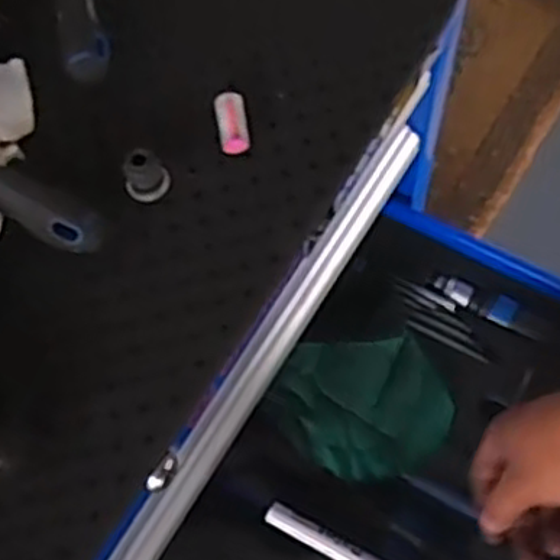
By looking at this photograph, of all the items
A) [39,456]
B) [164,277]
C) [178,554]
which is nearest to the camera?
[39,456]

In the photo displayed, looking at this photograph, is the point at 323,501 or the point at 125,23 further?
the point at 323,501

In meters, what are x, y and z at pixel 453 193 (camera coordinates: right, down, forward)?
(0.282, -0.140, 1.508)

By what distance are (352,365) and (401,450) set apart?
7.0 cm

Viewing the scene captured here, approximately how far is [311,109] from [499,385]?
29.1 centimetres

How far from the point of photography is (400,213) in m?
0.74

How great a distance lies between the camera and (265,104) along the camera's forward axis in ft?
1.65

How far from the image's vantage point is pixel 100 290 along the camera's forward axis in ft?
1.54

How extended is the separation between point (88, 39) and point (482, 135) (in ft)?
3.66

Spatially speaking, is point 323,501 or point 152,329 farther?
point 323,501

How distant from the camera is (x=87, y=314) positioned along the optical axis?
46.7 centimetres

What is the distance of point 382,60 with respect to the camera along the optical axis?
0.52 metres

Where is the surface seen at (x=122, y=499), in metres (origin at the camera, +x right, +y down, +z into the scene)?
(-0.076, 0.106, 0.427)

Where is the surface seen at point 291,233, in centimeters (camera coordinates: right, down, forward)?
(0.6, -2.4, 47.2)

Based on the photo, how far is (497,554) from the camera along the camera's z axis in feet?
2.05

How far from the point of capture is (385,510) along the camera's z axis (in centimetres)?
64.1

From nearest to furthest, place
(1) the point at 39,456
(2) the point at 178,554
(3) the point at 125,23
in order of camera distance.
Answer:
(1) the point at 39,456
(3) the point at 125,23
(2) the point at 178,554

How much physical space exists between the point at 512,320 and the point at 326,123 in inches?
11.00

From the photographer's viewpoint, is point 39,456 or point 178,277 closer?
point 39,456

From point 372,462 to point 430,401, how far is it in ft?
0.20

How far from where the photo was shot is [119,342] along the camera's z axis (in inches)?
18.16

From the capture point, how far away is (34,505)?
1.380 feet

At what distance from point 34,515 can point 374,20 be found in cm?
32.8
